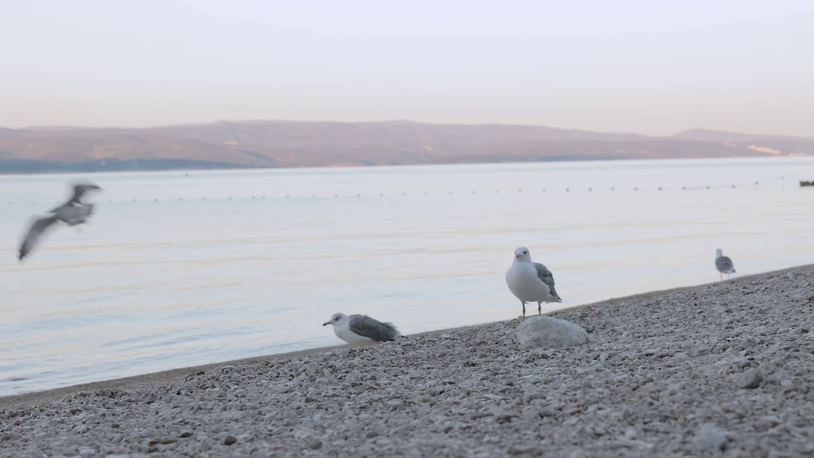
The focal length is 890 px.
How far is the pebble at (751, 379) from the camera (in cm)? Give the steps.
Opposite edges: (737, 379), (763, 379)
Physical size ≈ 17.7 cm
Apparent size = 763 - 737 = 26 px
Distance from the camera = focal length · physical size / apparent size = 890 · 17.7 / 26 = 605.9 cm
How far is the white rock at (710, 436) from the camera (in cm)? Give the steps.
Opposite edges: (692, 441), (727, 441)
Physical size ≈ 19.5 cm
Apparent size = 727 - 692 = 35 px
Distance from the camera = focal length · physical size / apparent size = 890 · 19.5 / 35 = 495.9 cm
